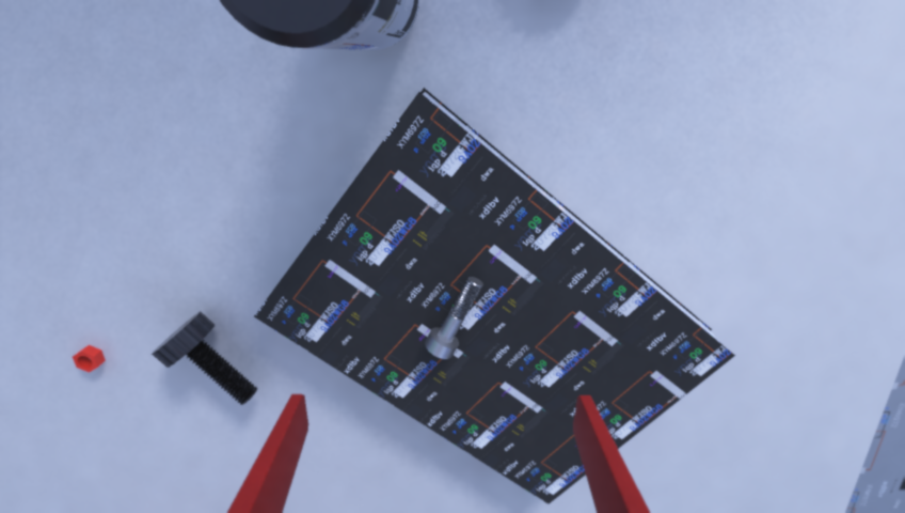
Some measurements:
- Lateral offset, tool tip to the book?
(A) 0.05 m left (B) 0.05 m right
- (B) 0.05 m right
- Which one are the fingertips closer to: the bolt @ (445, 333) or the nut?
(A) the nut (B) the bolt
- (B) the bolt
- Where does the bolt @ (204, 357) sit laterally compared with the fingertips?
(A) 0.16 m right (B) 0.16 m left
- (B) 0.16 m left
